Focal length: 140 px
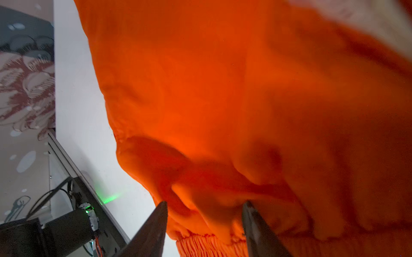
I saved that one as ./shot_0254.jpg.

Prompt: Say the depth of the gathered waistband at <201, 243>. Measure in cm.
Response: 12 centimeters.

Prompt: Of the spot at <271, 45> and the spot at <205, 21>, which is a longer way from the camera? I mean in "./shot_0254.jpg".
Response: The spot at <205, 21>.

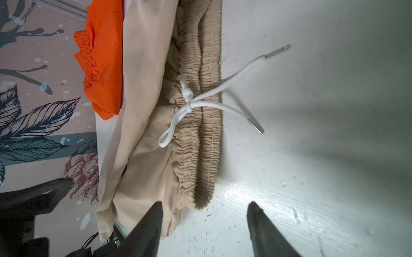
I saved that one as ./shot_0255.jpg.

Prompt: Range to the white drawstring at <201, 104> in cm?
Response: 16 centimeters.

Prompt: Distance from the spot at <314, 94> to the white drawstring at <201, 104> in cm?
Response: 10 centimeters.

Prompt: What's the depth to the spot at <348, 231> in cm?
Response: 11 centimeters.

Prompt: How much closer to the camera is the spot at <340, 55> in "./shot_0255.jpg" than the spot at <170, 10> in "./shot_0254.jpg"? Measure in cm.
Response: 3 centimeters.

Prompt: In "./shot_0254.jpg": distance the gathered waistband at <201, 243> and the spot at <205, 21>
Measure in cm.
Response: 17 centimeters.

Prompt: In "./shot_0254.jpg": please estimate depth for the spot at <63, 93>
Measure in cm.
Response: 34 centimeters.

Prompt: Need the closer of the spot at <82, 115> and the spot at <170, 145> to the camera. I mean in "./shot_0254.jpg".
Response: The spot at <170, 145>.

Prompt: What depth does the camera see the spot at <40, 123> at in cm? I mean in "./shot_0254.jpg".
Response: 41 centimeters.

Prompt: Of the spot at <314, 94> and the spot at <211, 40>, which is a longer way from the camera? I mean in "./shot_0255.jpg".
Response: The spot at <211, 40>.

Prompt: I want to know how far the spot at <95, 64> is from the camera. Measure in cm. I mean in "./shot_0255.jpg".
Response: 46 centimeters.

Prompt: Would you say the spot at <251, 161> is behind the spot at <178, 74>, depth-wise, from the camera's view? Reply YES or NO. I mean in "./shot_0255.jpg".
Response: NO.

